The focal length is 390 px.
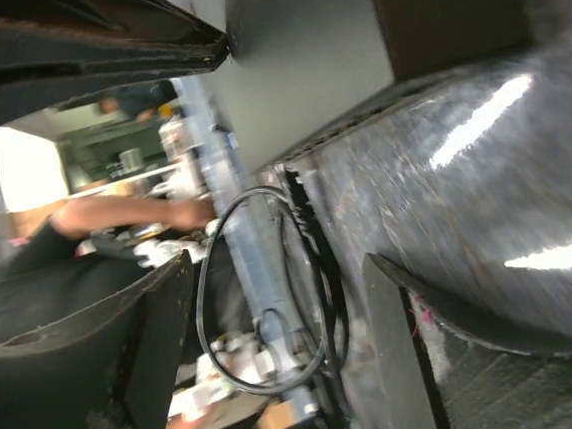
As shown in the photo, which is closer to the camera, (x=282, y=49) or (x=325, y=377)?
(x=282, y=49)

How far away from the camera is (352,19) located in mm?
62

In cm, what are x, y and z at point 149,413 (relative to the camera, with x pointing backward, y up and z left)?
(-9.5, -4.8, 3.3)

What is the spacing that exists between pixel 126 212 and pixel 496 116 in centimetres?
105.7

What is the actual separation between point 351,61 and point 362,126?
60 mm

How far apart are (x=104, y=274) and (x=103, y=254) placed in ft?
0.260

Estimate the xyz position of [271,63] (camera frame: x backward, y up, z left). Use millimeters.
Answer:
(-111, 43, 4)

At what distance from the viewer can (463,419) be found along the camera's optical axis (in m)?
0.068

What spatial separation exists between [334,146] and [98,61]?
0.092 meters

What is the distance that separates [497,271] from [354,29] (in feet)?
0.200

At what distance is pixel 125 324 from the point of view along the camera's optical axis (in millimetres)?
84

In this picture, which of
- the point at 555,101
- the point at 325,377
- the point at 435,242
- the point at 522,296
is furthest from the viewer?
the point at 325,377

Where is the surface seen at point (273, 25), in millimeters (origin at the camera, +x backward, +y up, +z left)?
(-100, 49, 3)

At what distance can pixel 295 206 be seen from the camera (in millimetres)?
187

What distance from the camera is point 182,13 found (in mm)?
155

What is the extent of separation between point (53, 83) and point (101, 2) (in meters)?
0.037

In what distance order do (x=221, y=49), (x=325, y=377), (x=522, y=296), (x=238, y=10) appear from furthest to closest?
(x=325, y=377) → (x=221, y=49) → (x=238, y=10) → (x=522, y=296)

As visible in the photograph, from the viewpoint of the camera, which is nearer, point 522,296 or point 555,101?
point 555,101

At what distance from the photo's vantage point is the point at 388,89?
61 millimetres

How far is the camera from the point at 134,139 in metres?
4.360

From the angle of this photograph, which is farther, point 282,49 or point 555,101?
point 282,49

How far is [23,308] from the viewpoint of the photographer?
0.900 m

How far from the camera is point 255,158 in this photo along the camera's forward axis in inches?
7.01
